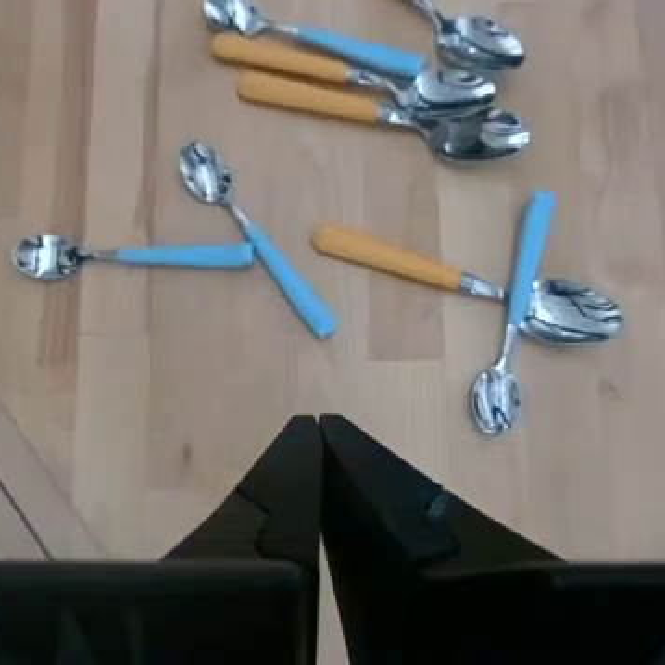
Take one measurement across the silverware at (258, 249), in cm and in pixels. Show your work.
Actual size ≈ 15.1 cm
Edge pixels: (185, 147), (321, 337)
Size in pixels = √((321 − 185)² + (337 − 147)²) = 234 px
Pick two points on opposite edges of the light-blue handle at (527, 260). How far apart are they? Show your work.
Actual size ≈ 8.9 cm
Edge pixels: (513, 324), (544, 191)
Size in pixels = √((544 − 513)² + (324 − 191)²) = 137 px
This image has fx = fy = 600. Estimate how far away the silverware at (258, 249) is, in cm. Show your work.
Distance from the camera = focal length × actual size / size in pixels = 600 × 15.1 / 234 = 38.7 cm
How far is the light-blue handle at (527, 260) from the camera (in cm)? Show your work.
Distance from the camera = focal length × actual size / size in pixels = 600 × 8.9 / 137 = 39.0 cm
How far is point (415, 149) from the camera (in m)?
0.398
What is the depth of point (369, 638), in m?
0.074
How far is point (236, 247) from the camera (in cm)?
38.5
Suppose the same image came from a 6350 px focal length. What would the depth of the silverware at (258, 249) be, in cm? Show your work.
Distance from the camera = focal length × actual size / size in pixels = 6350 × 15.1 / 234 = 409.8 cm
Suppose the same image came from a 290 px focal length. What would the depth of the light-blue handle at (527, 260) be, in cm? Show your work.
Distance from the camera = focal length × actual size / size in pixels = 290 × 8.9 / 137 = 18.8 cm
